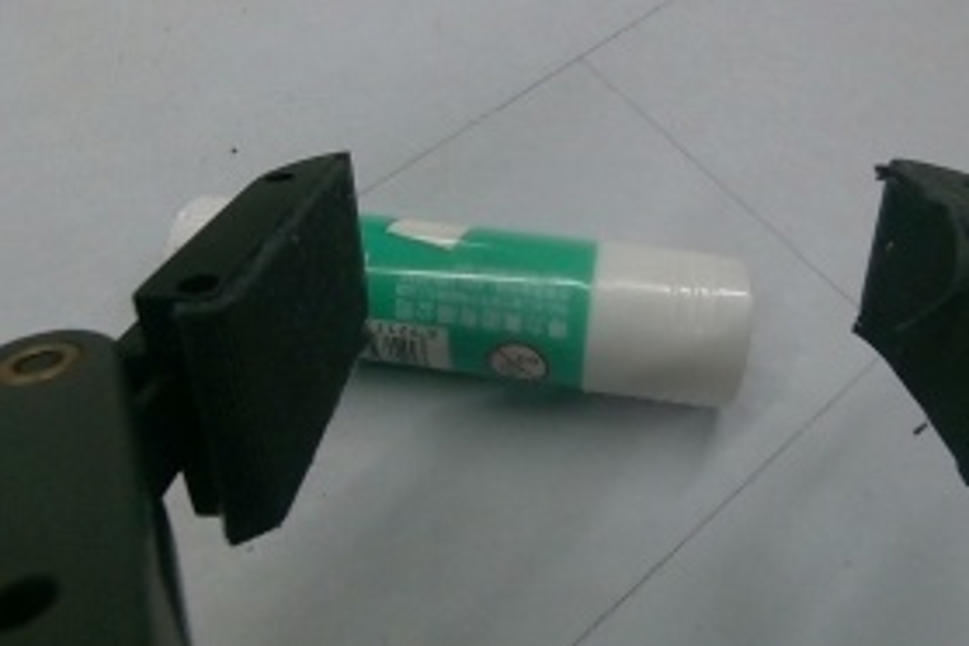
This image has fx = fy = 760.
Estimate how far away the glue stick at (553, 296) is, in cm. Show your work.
Physical size ≈ 2.4 cm
Endpoints: (543, 380), (561, 238)
Size in the image = √((561 - 543)² + (380 - 238)²) = 143 px
Depth = focal length × physical size / size in the image = 760 × 2.4 / 143 = 12.8 cm
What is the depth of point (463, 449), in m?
0.133
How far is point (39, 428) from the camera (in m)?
0.063
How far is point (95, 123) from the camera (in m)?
0.165
